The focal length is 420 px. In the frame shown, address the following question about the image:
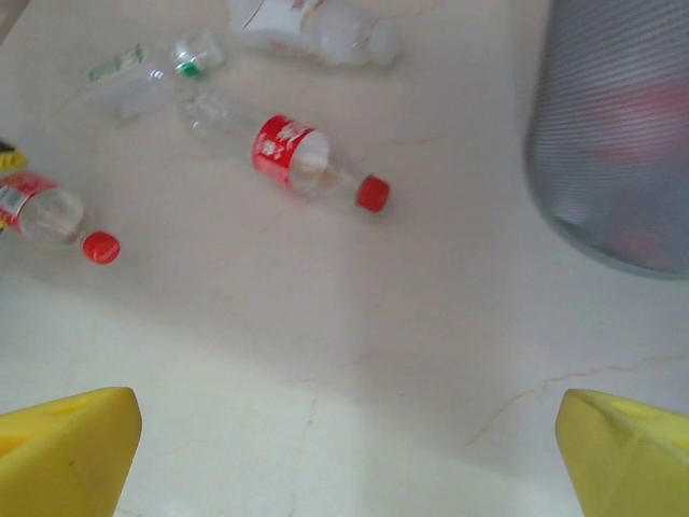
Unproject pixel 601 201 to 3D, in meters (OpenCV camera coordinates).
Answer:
(0.175, -0.038, 0.283)

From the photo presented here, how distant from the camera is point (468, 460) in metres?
0.32

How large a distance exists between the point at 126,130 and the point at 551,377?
0.53 m

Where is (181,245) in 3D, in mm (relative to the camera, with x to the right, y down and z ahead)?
(-169, -14, 444)

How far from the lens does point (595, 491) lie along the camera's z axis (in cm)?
8.1

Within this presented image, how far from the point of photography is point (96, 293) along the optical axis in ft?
1.47

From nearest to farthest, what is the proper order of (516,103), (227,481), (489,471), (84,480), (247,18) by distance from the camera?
(84,480), (489,471), (227,481), (516,103), (247,18)

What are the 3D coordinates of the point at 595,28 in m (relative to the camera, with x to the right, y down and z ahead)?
(0.118, -0.107, 0.194)

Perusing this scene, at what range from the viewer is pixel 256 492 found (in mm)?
345

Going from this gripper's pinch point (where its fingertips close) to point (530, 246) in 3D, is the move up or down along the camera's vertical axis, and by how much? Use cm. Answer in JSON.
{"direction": "up", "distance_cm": 4.4}

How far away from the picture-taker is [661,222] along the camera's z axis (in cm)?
25.7

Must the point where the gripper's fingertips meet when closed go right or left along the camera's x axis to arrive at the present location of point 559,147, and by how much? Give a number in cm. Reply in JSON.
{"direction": "right", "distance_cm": 14.8}

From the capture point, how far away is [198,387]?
0.39 metres

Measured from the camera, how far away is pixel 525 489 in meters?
0.30

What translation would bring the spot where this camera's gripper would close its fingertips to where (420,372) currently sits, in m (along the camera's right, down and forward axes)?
(0.063, 0.060, 0.254)

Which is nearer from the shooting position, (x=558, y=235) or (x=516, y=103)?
(x=558, y=235)

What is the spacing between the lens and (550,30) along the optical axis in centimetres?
25.0

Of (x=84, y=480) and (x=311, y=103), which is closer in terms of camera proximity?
(x=84, y=480)

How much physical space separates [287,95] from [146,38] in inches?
9.97

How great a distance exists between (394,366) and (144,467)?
0.24 metres

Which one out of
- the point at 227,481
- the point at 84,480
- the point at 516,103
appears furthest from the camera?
the point at 516,103

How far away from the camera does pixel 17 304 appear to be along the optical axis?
0.47 m

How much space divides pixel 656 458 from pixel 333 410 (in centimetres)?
30.8

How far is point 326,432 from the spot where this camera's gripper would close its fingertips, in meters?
0.28

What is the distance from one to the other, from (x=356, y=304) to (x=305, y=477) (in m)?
0.15

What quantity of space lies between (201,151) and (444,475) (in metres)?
0.41

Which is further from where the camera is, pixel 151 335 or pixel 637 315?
pixel 151 335
